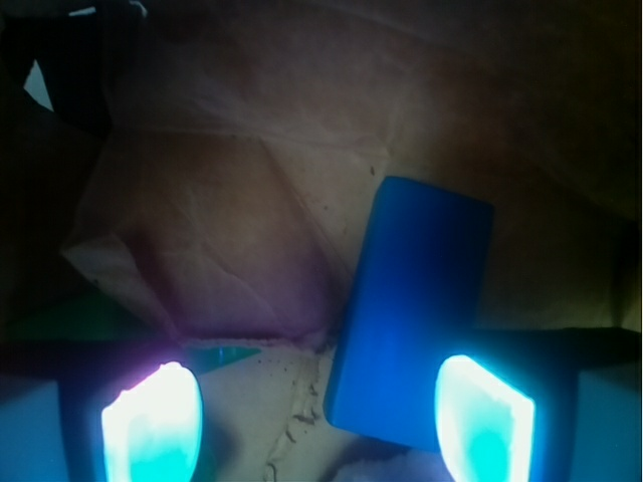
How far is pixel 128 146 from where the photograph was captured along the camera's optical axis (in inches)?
3.52

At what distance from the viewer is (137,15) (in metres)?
0.077

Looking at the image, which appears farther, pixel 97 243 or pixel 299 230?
pixel 299 230

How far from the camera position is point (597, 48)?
63 millimetres

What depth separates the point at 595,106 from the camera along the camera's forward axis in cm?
7.4

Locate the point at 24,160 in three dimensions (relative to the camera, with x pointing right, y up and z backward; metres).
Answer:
(-0.078, 0.024, -0.085)

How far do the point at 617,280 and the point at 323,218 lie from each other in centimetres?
9.1

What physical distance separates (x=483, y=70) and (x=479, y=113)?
0.044ft

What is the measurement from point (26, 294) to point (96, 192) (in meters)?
0.043

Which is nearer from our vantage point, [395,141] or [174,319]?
[174,319]

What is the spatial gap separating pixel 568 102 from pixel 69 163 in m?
0.137

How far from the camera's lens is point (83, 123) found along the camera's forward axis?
3.53 inches

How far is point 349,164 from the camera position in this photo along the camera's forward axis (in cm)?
10.0

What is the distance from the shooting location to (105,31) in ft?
0.254

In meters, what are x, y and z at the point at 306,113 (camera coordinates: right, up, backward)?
(0.000, 0.037, -0.093)

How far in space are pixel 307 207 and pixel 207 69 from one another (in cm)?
4.6

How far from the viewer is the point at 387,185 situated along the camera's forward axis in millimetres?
86

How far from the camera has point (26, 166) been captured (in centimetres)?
8.6

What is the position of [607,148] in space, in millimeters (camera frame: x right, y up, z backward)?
(77, 25, -77)

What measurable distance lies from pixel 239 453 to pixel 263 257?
0.063 m
